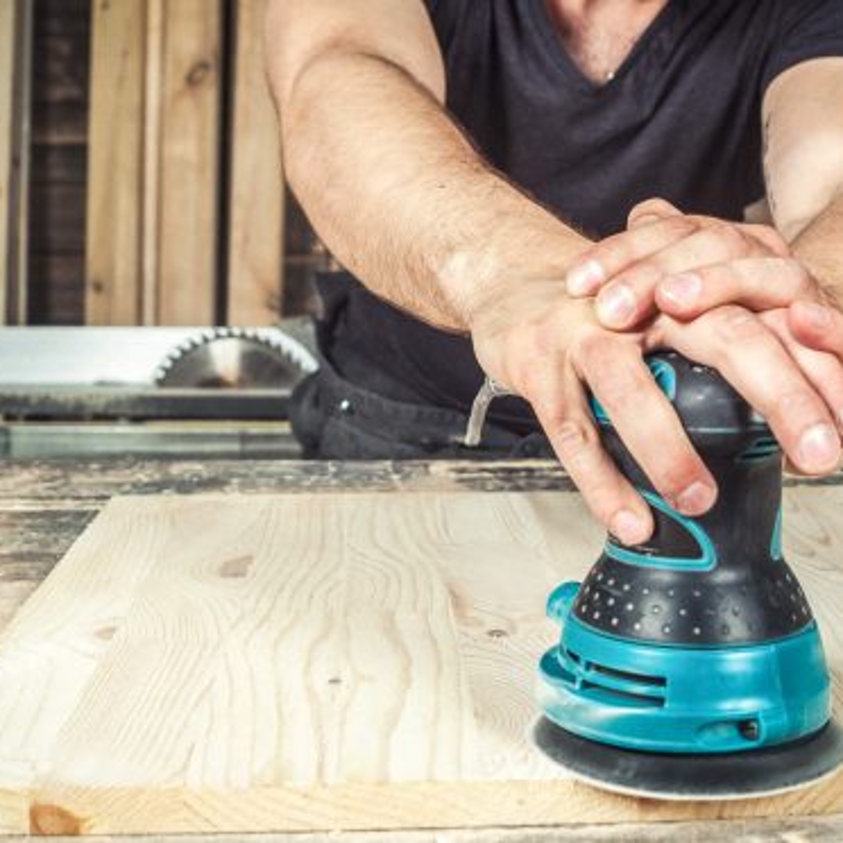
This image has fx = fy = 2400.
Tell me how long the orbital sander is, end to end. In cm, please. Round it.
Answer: approximately 17 centimetres
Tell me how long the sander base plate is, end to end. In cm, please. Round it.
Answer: approximately 12 centimetres
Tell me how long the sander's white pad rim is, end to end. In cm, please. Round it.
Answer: approximately 12 centimetres
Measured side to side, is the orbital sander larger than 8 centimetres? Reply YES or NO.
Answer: YES
